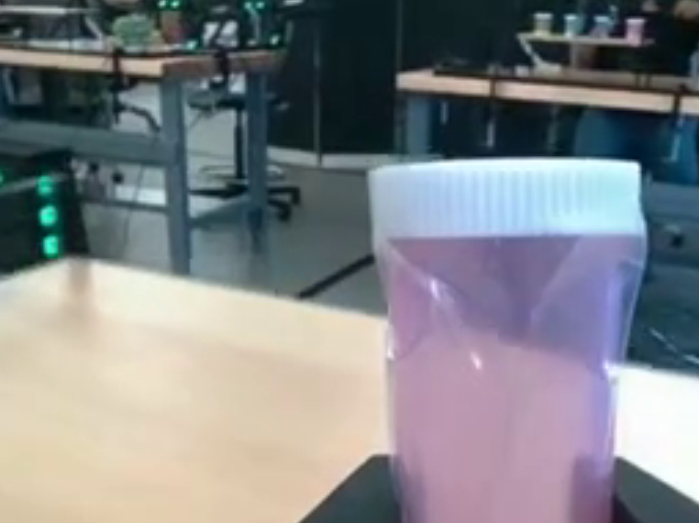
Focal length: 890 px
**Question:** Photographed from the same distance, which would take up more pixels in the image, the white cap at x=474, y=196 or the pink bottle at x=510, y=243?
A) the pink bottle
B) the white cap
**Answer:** A

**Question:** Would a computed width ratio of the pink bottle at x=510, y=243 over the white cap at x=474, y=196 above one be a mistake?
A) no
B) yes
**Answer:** A

